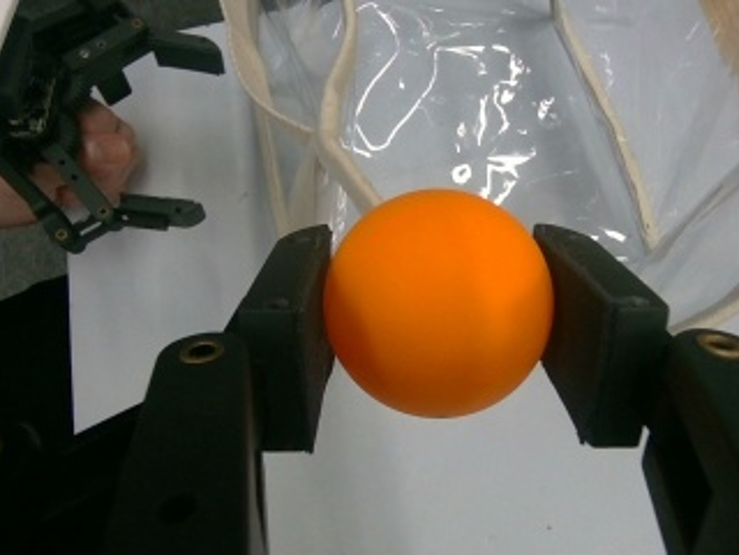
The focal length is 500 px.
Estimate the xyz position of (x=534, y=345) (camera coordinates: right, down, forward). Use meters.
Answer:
(0.030, 0.012, 0.090)

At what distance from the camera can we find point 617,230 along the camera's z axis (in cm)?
32.4

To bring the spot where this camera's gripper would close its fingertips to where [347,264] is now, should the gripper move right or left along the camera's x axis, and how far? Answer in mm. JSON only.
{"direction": "left", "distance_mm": 19}

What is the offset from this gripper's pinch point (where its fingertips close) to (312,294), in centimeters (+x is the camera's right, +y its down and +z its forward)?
(-2.5, -0.6, -2.4)

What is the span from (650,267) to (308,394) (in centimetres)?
30.4

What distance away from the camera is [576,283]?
0.282ft

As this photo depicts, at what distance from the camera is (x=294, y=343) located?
7.9cm

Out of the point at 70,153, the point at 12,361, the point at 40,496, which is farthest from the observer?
the point at 12,361

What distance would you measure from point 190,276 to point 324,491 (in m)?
0.168

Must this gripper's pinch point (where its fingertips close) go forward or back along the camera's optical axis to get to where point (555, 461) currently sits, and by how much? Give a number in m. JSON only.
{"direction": "forward", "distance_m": 0.183}

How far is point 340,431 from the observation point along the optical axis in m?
0.313

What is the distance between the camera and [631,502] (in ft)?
0.934

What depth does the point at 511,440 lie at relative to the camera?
0.301 m

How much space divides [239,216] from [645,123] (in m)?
0.291

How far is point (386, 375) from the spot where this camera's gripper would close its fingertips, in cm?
2.6

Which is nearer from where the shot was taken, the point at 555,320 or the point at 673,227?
the point at 555,320

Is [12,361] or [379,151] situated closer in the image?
[379,151]

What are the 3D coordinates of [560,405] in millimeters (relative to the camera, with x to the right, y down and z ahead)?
(118, 79, 302)

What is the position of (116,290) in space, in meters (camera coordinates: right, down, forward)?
(-0.173, 0.009, 0.353)

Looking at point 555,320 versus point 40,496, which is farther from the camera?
point 555,320

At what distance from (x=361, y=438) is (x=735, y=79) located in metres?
0.357

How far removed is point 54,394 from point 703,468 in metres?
0.460

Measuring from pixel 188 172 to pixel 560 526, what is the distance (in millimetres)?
339

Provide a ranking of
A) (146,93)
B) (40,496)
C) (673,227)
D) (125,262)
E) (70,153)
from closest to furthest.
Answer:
(40,496), (70,153), (673,227), (125,262), (146,93)

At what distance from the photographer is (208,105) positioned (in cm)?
38.2

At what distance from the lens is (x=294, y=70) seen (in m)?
0.376

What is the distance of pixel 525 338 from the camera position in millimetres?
87
